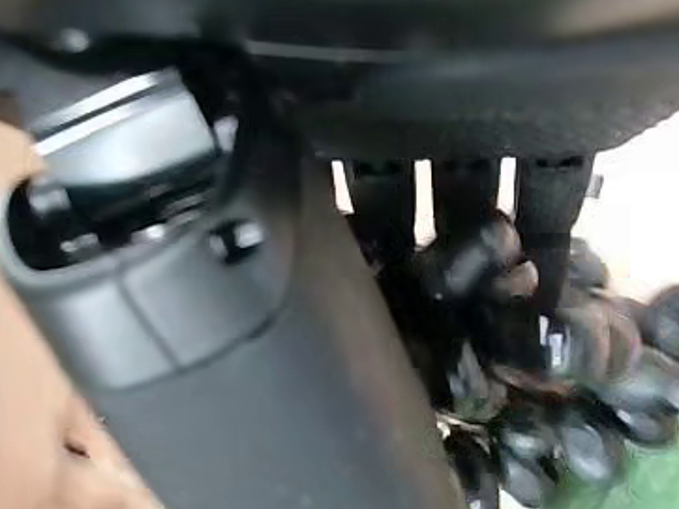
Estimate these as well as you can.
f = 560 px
- camera depth of pixel <239, 478> (inches): 2.4
- pixel <171, 256> z-depth (inches): 2.2
- pixel <499, 320> → pixel <284, 141> length (inches): 2.7
- spatial distance pixel <338, 427> to pixel <257, 446> (inches): 0.4
- measured distance pixel <171, 256> to pixel <629, 171> (inches): 7.2
- estimated depth of pixel <257, 446> (inches): 2.4
- sensor-to-pixel <284, 141> distance (inches): 2.2
